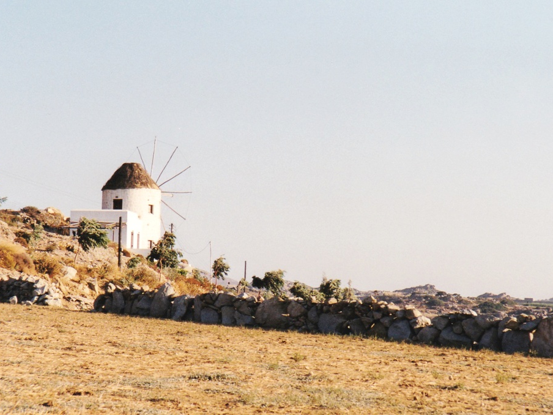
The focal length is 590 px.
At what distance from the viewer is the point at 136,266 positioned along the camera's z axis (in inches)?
2074

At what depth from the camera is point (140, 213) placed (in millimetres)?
75011

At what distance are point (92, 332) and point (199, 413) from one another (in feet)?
32.8

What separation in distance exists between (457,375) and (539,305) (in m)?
58.6

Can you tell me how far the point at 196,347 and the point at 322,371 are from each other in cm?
436

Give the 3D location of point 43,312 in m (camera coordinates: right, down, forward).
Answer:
(-8.97, 4.04, 22.60)

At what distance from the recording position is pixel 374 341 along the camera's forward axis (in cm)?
1803

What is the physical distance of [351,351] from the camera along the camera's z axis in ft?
52.0

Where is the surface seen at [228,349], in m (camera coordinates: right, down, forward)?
(-1.24, 3.68, 15.13)

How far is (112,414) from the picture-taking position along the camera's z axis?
25.6 ft

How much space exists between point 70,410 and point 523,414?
6604mm

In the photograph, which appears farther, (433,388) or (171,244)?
(171,244)

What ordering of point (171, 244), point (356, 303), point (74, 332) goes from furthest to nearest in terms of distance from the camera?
point (171, 244)
point (356, 303)
point (74, 332)

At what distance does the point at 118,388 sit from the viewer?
31.0 feet

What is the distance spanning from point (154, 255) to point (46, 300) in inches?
1375

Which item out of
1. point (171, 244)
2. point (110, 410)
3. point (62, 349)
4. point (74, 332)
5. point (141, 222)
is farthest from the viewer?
point (141, 222)

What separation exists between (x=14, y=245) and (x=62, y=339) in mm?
30566

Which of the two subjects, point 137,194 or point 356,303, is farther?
point 137,194

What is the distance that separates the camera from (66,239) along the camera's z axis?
60.5 m

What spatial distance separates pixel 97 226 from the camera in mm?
53193

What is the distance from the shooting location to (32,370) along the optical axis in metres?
10.5

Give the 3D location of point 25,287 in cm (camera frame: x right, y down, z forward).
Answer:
(-1169, 375, 2731)
